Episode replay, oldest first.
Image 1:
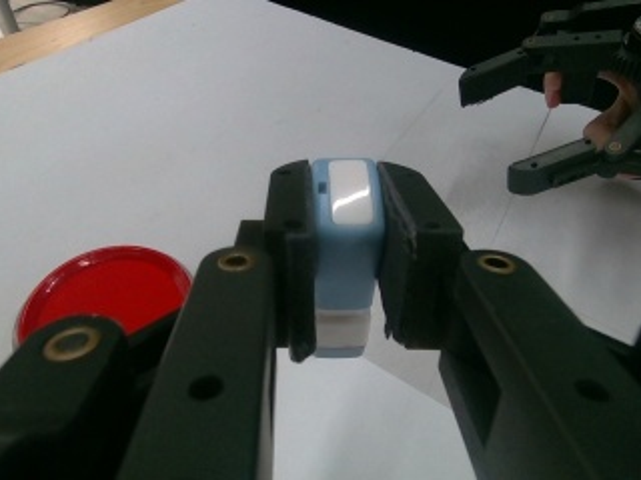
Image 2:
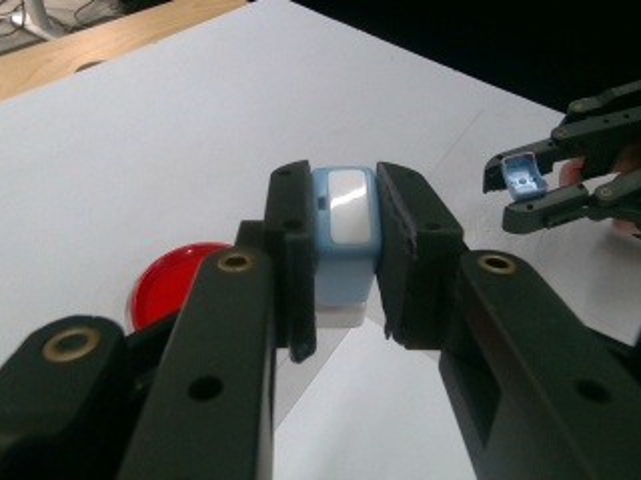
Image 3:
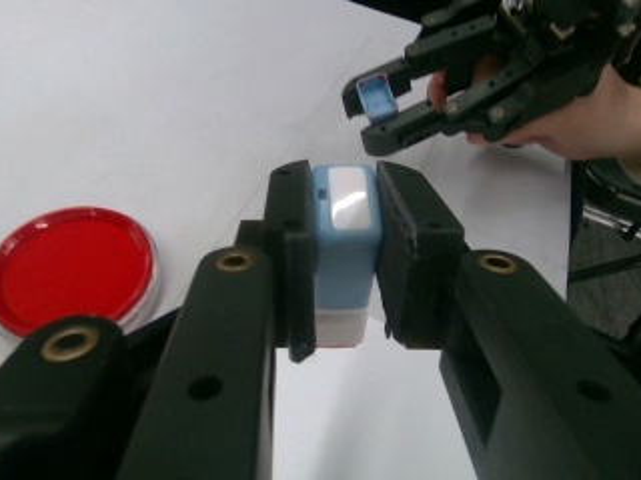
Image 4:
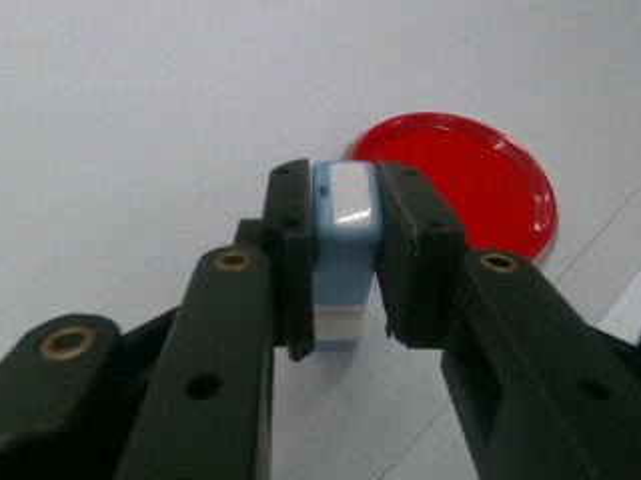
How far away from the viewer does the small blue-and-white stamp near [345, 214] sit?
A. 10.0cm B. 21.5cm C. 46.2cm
A
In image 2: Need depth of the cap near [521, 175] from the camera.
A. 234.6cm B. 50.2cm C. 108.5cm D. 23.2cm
D
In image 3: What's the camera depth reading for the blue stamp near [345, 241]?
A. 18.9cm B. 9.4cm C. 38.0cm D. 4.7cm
B
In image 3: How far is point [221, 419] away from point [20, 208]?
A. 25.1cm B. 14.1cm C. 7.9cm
A
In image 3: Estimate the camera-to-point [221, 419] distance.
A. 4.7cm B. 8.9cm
A
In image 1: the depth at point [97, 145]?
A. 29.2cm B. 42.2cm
A
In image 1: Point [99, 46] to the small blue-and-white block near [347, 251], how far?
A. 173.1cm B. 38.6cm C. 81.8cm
B
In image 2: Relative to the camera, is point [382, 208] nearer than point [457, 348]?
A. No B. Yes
A
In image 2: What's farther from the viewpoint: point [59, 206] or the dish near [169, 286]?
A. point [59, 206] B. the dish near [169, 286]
A
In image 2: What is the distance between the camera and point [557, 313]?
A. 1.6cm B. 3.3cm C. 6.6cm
C
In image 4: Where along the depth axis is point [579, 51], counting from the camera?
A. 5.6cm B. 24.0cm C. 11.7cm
B
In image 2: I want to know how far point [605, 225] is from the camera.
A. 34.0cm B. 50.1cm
A
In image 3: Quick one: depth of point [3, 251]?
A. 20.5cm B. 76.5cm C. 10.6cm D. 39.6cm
A
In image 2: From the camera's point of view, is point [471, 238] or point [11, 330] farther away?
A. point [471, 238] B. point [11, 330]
A
